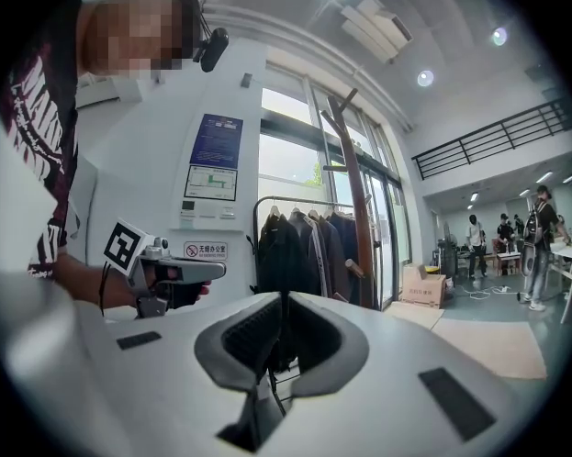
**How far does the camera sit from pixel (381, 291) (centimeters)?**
It's about 191.4 centimeters away.

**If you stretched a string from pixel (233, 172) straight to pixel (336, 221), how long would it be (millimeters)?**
About 748 millimeters.

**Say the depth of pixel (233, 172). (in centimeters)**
It's 80.0 centimeters away.

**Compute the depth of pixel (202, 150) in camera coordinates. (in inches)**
Pixel (202, 150) sits about 28.5 inches away.

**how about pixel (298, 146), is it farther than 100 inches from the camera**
No

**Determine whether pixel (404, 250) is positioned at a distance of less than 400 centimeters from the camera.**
Yes

